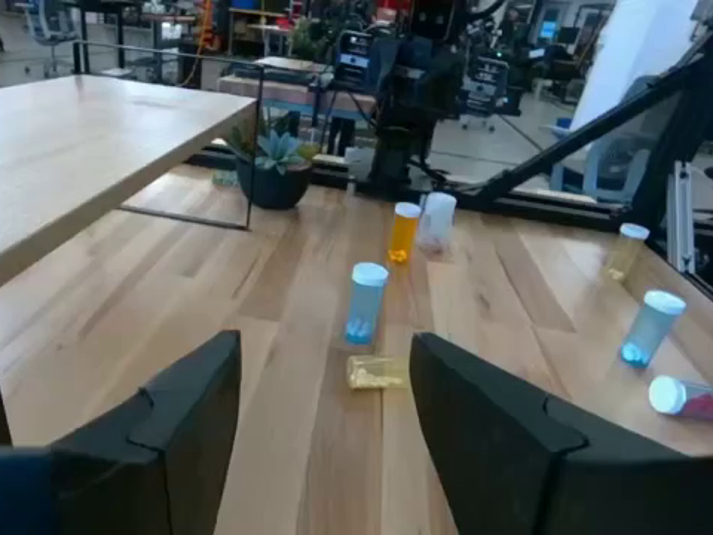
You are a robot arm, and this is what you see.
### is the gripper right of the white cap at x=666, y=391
No.

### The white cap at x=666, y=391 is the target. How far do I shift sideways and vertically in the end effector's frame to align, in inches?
10.4 right, 5.8 down

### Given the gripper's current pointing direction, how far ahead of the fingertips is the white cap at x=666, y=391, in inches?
8.0

